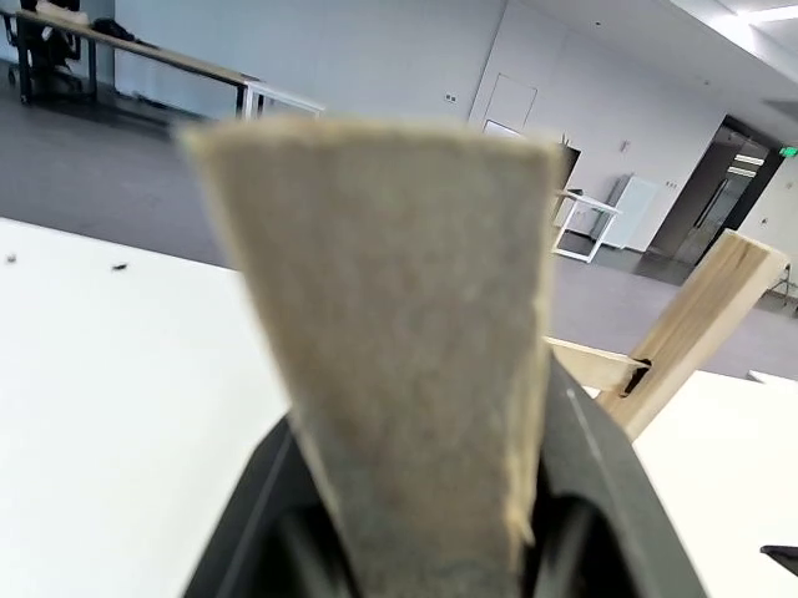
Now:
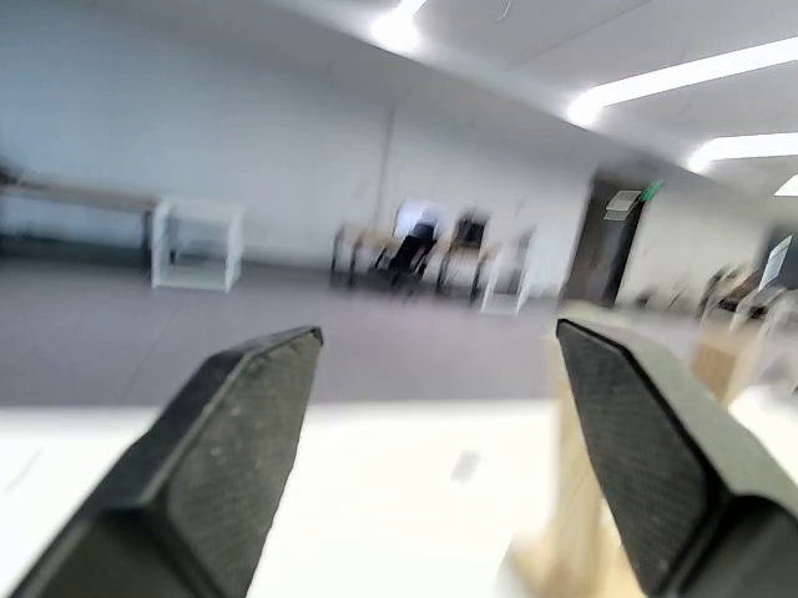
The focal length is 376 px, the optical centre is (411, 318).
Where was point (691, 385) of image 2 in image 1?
on the gripper
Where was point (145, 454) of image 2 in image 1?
on the gripper
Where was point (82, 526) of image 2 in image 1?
on the gripper
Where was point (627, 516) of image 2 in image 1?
on the gripper
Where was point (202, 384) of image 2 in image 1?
on the gripper
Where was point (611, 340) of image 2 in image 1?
on the gripper
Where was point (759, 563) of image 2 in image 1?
on the gripper
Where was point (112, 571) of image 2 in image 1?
on the gripper
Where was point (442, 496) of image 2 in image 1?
hidden
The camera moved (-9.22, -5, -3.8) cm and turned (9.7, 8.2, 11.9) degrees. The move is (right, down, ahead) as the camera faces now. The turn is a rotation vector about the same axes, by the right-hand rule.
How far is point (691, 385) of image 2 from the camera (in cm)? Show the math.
Same point in image 1: it moves with the camera, so can't triangulate
Depth ~ 6.5 cm
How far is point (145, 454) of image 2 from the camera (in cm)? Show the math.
Same point in image 1: it moves with the camera, so can't triangulate
Depth ~ 5.2 cm
